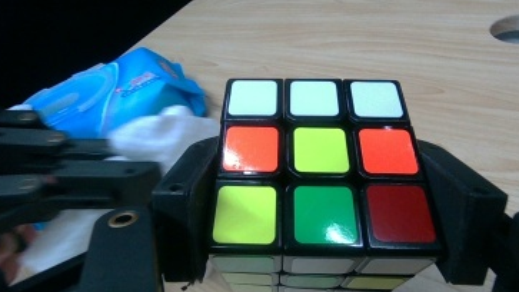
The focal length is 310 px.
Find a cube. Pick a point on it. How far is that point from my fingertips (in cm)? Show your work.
Where the fingertips would meet: at (305, 169), depth: about 11.2 cm
Cube: at (320, 162), depth: about 8.9 cm
Forward = object depth - fingertip depth = 8.9 - 11.2 = -2.3 cm
Right of the fingertips: about 0.3 cm
Down from the fingertips: about -0.4 cm
Total distance = sqrt(forward^2 + right^2 + down^2) = sqrt((-2.3)^2 + 0.3^2 + (-0.4)^2) = 2.4 cm
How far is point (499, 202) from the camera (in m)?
0.07
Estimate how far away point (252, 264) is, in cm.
8.2
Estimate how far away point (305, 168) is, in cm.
8.8
